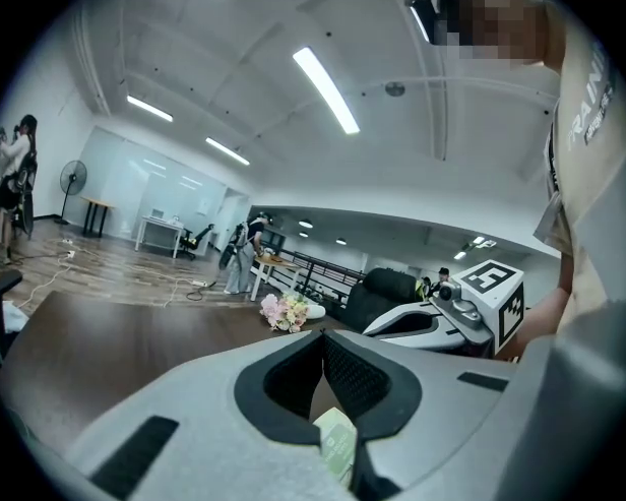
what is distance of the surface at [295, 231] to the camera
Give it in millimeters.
Roughly 5131 mm.
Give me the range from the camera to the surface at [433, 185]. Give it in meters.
2.047 m, roughly.
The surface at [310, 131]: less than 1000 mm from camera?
No
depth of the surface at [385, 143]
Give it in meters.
Its depth is about 2.501 m.
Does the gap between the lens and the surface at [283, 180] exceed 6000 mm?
No
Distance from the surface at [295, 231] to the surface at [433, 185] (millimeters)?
My estimate is 4049 mm.
